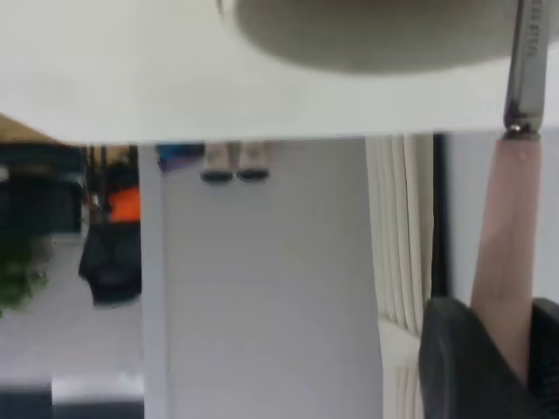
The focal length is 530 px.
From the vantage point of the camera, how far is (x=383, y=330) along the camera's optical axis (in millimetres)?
1135

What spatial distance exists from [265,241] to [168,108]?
0.821m

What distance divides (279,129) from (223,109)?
0.305 ft

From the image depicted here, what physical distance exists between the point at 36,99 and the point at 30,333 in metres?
1.938

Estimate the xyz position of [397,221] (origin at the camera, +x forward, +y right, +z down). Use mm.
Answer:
(1024, 215, 10)

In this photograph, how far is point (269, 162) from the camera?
1.266m

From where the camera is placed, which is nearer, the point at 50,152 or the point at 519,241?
the point at 519,241

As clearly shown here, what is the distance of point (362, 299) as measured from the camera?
124.5 cm

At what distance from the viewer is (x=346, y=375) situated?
1256 mm

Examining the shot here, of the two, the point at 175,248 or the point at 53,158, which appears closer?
the point at 175,248

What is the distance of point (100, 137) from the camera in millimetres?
552

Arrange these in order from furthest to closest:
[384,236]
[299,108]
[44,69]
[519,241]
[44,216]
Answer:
[44,216], [384,236], [299,108], [44,69], [519,241]

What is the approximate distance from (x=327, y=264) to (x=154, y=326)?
0.441 meters

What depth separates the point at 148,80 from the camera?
1.291 ft

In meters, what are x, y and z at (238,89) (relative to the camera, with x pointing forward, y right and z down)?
(0.421, -0.037, -0.100)

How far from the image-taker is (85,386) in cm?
206.0

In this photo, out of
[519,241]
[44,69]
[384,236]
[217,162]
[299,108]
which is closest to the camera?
[519,241]

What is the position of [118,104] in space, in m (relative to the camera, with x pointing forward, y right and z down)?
(0.444, -0.138, -0.092)

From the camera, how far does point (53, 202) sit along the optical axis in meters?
1.910

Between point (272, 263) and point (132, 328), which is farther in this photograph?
point (132, 328)

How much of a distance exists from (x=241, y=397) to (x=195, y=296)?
0.869 ft

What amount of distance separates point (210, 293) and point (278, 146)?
387 mm

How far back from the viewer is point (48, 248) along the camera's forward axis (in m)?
2.074
